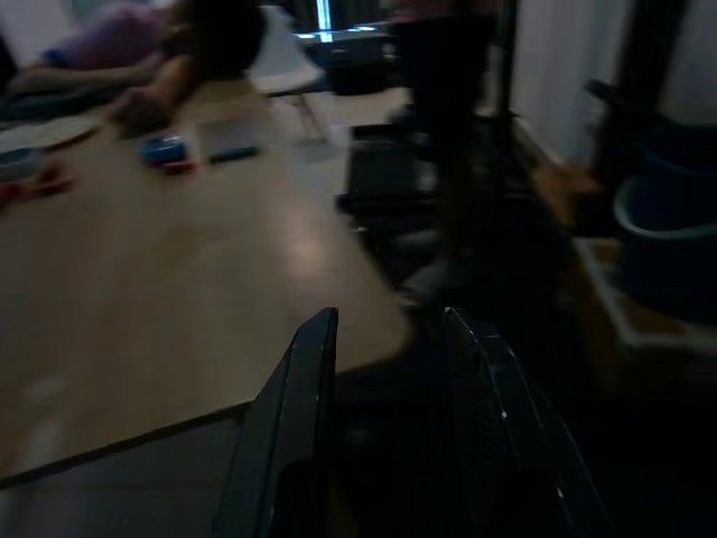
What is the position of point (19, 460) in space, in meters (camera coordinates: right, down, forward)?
(-0.183, 0.101, 0.238)

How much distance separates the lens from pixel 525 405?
0.072m

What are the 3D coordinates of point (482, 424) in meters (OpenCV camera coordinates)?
(0.021, 0.027, 0.078)

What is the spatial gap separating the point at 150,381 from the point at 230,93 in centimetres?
72.5

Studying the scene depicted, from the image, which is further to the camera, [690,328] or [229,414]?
[690,328]

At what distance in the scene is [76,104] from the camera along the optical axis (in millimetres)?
872

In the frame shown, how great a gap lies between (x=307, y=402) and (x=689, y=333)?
3.132 feet

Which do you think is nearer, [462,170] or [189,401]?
[189,401]

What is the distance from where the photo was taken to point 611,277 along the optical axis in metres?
0.926

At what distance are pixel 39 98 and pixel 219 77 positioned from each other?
35.2cm

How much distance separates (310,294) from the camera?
31.9 centimetres

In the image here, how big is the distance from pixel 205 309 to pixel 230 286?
28mm

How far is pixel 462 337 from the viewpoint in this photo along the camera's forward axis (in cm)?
9.5

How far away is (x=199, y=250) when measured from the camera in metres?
0.387

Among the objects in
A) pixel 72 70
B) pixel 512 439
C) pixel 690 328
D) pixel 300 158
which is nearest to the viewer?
pixel 512 439

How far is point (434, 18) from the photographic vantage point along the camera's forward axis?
0.959 m

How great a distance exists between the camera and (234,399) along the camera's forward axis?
9.82 inches

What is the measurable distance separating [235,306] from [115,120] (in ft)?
1.826

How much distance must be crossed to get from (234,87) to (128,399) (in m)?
0.784

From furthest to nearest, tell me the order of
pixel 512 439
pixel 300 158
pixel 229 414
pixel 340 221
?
pixel 300 158, pixel 340 221, pixel 229 414, pixel 512 439

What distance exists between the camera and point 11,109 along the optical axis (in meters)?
0.853

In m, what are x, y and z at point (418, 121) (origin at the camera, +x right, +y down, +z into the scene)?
(0.133, -0.357, 1.088)

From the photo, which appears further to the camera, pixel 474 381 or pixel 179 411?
pixel 179 411
